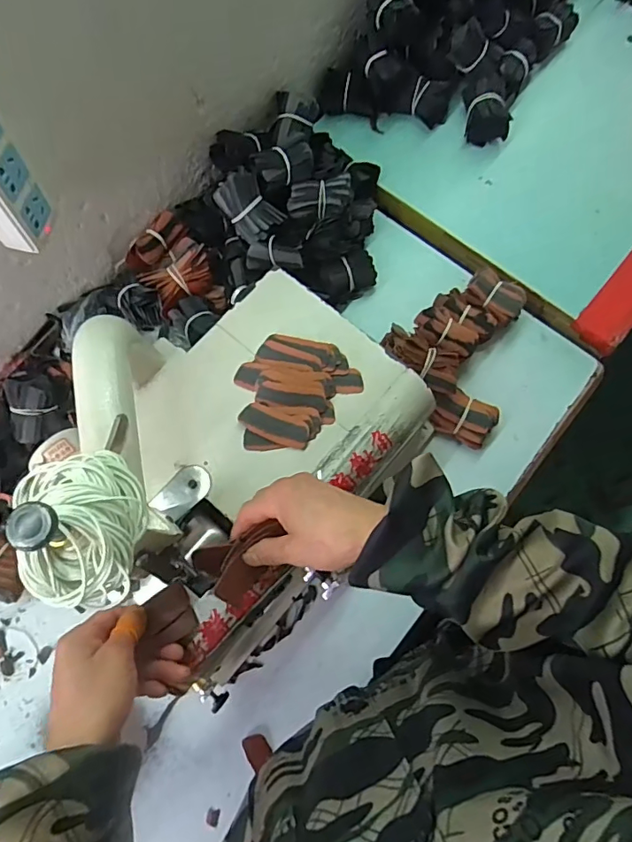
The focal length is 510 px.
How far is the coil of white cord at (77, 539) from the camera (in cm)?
27.8
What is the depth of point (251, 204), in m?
0.598
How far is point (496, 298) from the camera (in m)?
0.624
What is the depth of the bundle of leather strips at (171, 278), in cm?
60.7
